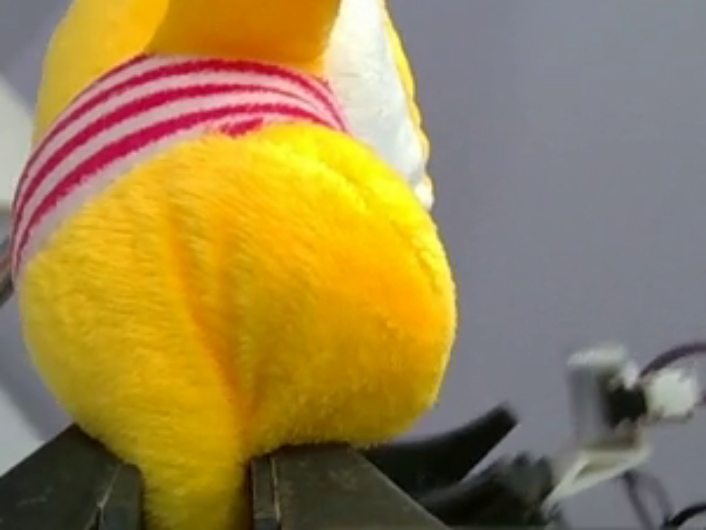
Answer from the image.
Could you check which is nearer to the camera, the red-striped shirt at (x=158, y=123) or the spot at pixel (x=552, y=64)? red-striped shirt at (x=158, y=123)
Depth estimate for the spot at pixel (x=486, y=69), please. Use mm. 825
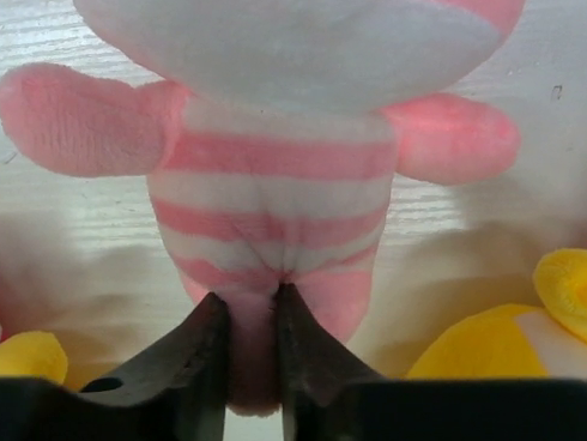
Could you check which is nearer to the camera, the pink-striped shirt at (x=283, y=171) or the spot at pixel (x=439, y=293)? pink-striped shirt at (x=283, y=171)
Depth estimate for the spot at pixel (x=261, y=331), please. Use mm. 126
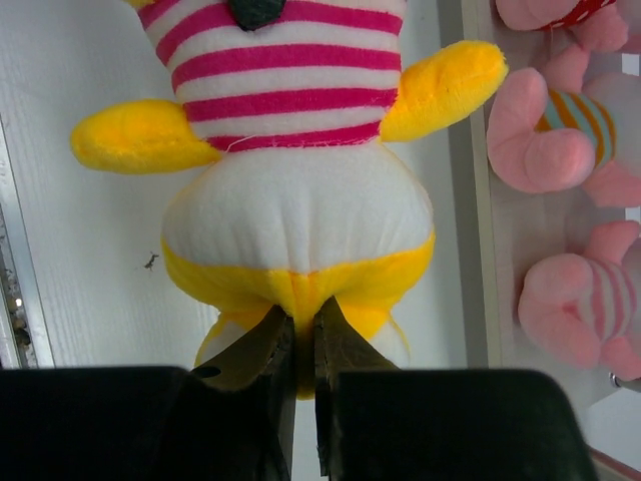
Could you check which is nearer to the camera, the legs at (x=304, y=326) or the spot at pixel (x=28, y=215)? legs at (x=304, y=326)
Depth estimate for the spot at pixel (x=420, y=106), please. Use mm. 129
